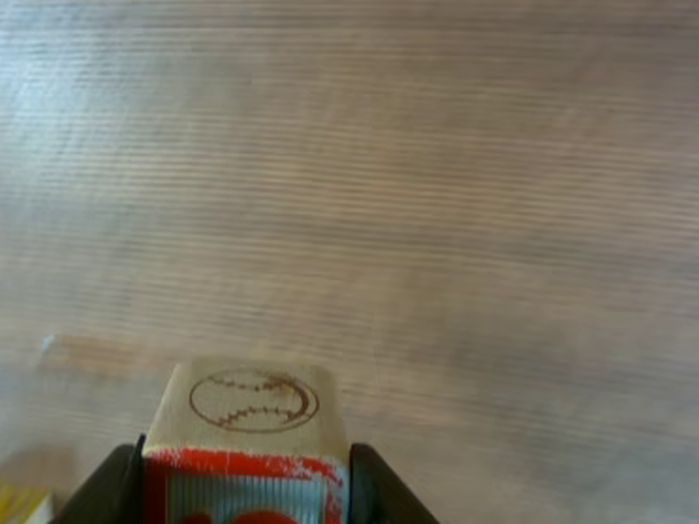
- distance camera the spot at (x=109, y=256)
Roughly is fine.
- Estimated at 19 cm.
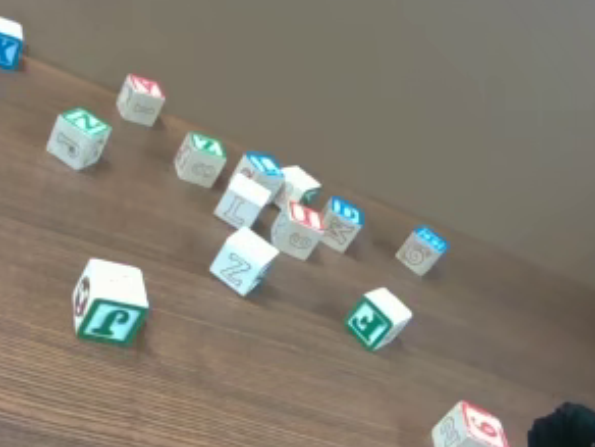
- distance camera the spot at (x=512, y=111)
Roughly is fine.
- Estimated at 68 cm.
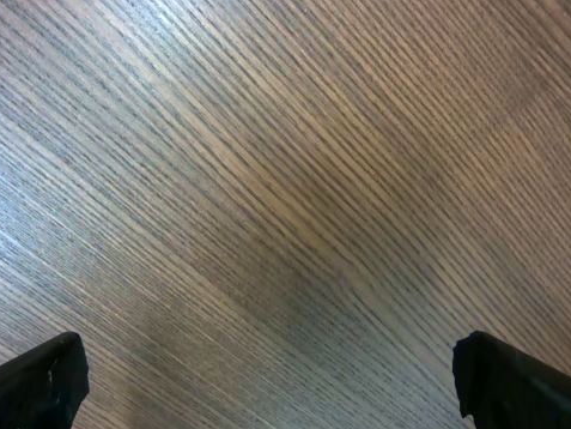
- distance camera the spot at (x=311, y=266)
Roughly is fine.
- Estimated at 14 cm.
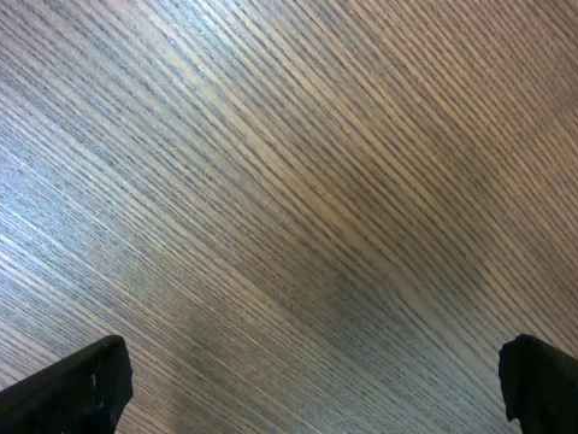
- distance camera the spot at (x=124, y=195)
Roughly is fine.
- Estimated at 13 cm.
